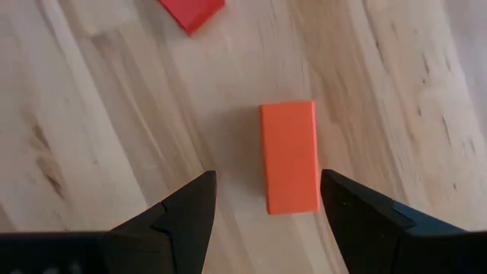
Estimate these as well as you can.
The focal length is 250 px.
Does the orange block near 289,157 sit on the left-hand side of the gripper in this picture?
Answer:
No
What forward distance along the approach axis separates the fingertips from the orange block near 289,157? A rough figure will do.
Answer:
The orange block near 289,157 is 2 centimeters ahead.
